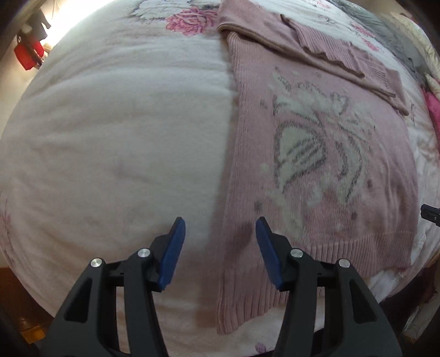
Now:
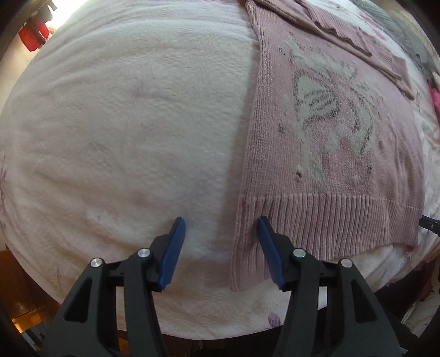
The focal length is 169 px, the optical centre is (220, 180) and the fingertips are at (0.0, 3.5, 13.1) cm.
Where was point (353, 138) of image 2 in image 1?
[339, 186]
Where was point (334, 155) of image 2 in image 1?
[316, 210]
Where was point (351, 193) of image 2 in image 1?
[333, 241]
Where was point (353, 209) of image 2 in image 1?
[335, 255]
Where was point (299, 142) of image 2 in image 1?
[278, 208]
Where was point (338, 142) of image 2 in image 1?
[321, 195]
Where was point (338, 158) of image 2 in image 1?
[320, 211]
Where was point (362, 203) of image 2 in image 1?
[344, 247]
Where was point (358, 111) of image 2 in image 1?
[347, 153]
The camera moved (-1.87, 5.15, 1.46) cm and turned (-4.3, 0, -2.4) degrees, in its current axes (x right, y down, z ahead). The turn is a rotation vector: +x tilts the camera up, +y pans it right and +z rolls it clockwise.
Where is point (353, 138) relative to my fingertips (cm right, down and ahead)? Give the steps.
Same point in image 1: (339, 186)
Lens distortion: too large to triangulate
Depth ~ 14.9 cm
Right of the camera ~ 15.7 cm
Down from the camera ~ -4.9 cm
Offset = (right, down, depth) - fingertips = (15.7, -4.9, 14.9) - (0.0, 3.5, 13.1) = (15.7, -8.4, 1.8) cm
If I closed now, would that point be between the fingertips? no
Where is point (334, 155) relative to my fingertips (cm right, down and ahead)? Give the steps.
Same point in image 1: (316, 210)
Lens distortion: too large to triangulate
Depth ~ 14.3 cm
Right of the camera ~ 11.6 cm
Down from the camera ~ -2.5 cm
Offset = (right, down, depth) - fingertips = (11.6, -2.5, 14.3) - (0.0, 3.5, 13.1) = (11.6, -6.0, 1.2) cm
If I closed now, would that point be between the fingertips? no
